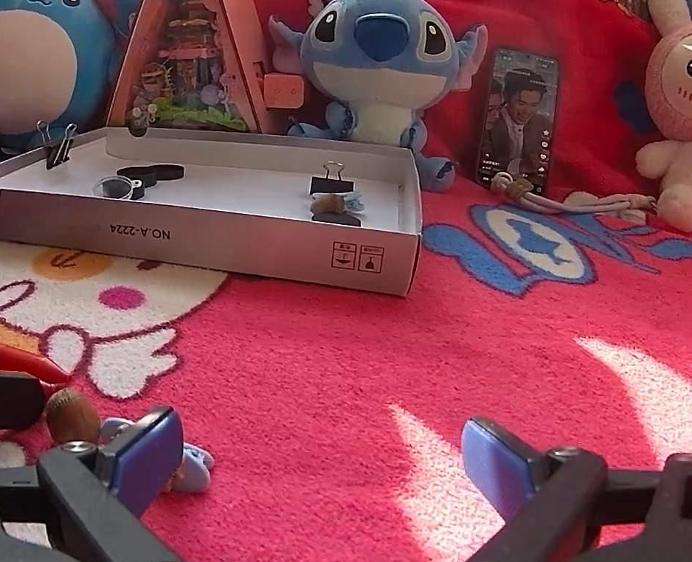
The distance between the camera and pixel x=479, y=18 comes out to 55.3 cm.
In this image, the depth of pixel x=630, y=4 is roughly 54.6 cm.
Straight-line distance, pixel x=479, y=18 to pixel x=175, y=439: 57.7 cm.
Seen from the camera, of pixel x=615, y=344 and pixel x=175, y=439 the further one is pixel x=615, y=344.
Pixel x=416, y=560 sits 14.5 cm from the camera.
Pixel x=260, y=179 is at a depth of 46.9 cm.
The depth of pixel x=139, y=381 is 20.6 cm.
